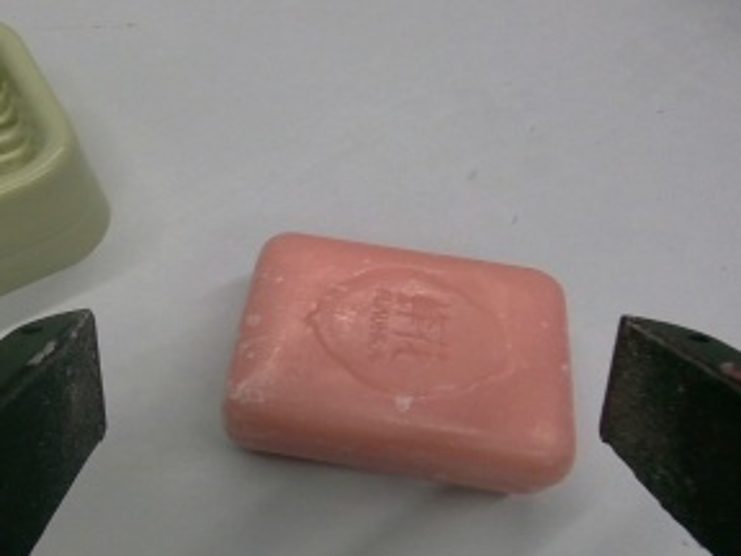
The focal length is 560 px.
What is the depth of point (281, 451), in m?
0.128
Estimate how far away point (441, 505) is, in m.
0.134
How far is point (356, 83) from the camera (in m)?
0.216
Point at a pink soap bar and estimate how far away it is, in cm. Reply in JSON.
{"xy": [400, 374], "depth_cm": 12.2}
